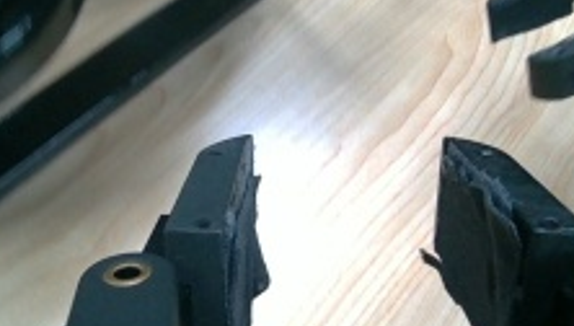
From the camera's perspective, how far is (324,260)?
28.5cm

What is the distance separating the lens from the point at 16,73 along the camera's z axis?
0.18m

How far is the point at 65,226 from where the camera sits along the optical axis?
0.845 feet

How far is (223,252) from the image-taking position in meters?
0.08

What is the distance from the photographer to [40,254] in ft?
0.81

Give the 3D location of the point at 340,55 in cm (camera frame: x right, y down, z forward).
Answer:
(3.4, -6.9, 36.2)

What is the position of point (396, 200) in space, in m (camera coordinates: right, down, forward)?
(0.062, 0.021, 0.316)

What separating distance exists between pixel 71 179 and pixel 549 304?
23.9 centimetres

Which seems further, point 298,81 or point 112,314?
point 298,81

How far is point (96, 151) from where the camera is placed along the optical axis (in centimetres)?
28.1

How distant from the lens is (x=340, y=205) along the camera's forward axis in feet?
1.00

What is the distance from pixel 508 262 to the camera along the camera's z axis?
0.258ft

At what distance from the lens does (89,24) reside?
0.32 metres

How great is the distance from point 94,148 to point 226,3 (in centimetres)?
12.3

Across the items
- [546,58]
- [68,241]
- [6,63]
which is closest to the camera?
[6,63]

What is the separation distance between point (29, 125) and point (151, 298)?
0.745 ft

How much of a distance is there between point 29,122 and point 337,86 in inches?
6.89

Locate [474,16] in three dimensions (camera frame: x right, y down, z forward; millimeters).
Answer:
(140, -109, 421)

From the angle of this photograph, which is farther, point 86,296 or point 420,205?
point 420,205

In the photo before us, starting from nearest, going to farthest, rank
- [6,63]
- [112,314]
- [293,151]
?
[112,314], [6,63], [293,151]

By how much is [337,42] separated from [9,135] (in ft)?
0.67

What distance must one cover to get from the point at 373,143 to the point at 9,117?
194 mm

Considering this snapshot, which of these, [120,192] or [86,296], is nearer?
[86,296]
